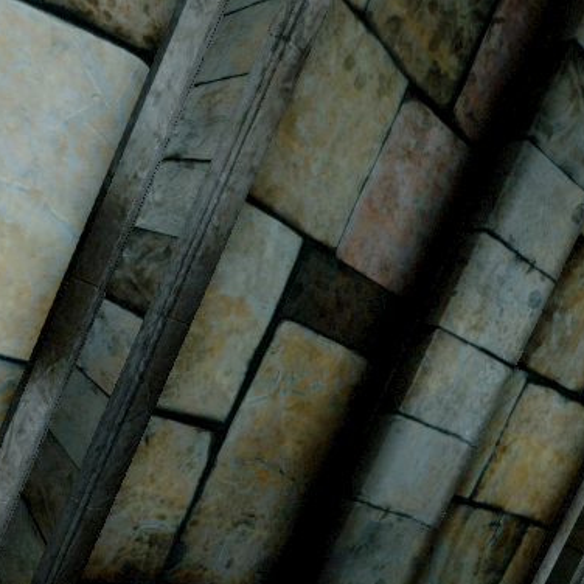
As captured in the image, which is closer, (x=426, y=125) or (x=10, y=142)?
(x=10, y=142)

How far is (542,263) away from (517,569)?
4.86 ft

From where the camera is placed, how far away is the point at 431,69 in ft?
6.07

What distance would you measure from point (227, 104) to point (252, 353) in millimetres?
720

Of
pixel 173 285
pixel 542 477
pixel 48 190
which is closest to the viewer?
pixel 48 190

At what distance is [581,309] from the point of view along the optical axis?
7.84 feet

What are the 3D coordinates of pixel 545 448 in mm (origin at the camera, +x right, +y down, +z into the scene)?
(1194, 752, 2357)

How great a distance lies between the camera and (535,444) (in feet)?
7.67

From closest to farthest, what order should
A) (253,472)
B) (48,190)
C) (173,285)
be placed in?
(48,190) → (173,285) → (253,472)

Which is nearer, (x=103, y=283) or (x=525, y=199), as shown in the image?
(x=103, y=283)

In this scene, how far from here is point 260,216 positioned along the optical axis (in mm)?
1529

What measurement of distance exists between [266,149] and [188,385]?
2.34 ft

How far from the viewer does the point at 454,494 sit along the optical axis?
2.19 m

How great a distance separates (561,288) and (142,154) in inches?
76.0

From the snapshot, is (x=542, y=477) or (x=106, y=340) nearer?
(x=106, y=340)

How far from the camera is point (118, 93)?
119 cm

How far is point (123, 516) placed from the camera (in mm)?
1396

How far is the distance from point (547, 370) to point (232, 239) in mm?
1677

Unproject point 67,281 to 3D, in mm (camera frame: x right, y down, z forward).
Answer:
(-529, -19, 1147)

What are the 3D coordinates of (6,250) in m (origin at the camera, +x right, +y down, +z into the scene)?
(-0.63, -0.09, 1.07)

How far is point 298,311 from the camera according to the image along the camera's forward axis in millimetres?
1686

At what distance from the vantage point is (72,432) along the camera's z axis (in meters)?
1.39

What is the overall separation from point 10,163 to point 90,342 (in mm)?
621
